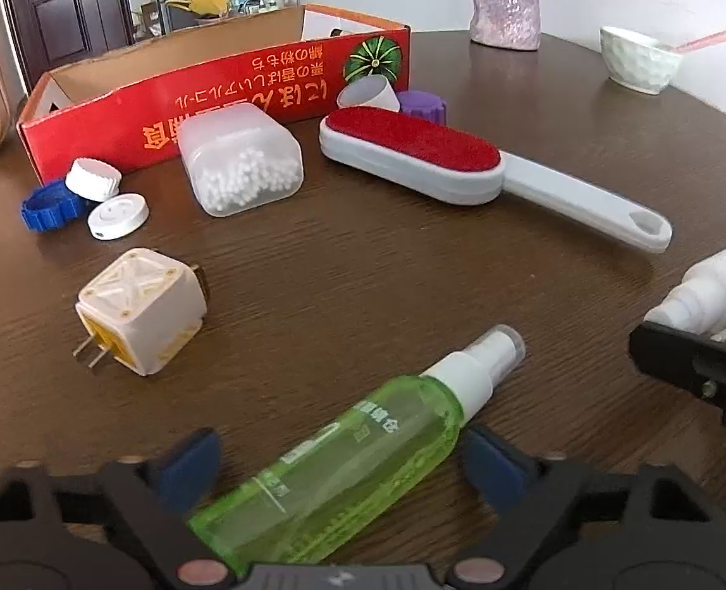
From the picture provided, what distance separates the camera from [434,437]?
13.9cm

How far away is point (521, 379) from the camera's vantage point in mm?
182

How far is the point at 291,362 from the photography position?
0.630ft

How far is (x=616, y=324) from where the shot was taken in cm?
20.3

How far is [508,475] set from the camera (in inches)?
4.35

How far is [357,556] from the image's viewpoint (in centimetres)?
13.3

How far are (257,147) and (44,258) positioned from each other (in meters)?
0.155

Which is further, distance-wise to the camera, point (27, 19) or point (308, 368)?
point (27, 19)

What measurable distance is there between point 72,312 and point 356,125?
20.8cm

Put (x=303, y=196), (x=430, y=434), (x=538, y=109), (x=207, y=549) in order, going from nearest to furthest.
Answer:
1. (x=207, y=549)
2. (x=430, y=434)
3. (x=303, y=196)
4. (x=538, y=109)

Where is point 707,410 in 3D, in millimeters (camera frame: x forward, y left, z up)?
(164, -154, -49)

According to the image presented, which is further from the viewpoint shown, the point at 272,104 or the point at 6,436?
the point at 272,104

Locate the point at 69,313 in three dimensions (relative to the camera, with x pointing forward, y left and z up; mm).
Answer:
(215, 154, -8)

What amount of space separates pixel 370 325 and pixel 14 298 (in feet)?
0.695

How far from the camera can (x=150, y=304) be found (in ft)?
0.566

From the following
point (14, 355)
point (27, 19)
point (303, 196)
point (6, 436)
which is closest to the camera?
point (6, 436)

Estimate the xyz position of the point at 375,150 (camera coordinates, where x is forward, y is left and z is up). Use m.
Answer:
(0.281, -0.008, 0.089)

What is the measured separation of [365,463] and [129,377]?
0.118 meters

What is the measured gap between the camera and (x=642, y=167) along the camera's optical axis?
0.329 m

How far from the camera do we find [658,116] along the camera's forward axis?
1.427ft

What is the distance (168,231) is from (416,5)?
46.62 inches

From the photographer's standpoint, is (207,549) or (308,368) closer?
(207,549)

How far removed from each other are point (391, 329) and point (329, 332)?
0.027 meters
